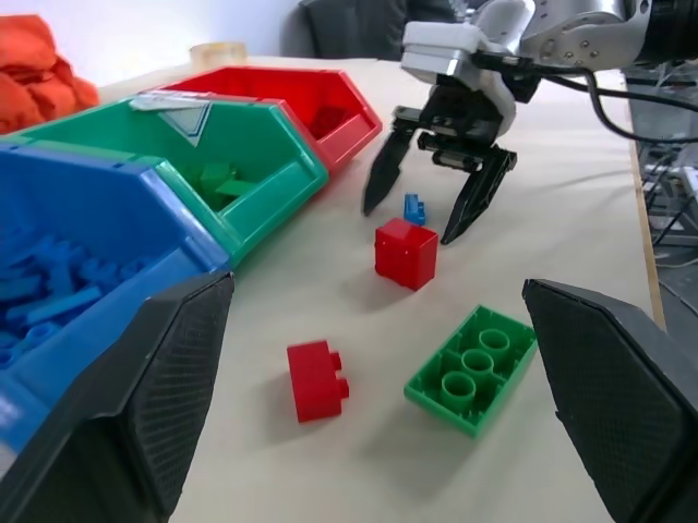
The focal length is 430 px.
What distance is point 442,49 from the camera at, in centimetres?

Approx. 24.6 centimetres.

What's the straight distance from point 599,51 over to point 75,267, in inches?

Approx. 14.3 inches.

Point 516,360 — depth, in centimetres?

Approx. 18.1 centimetres.

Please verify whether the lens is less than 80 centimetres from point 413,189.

Yes.

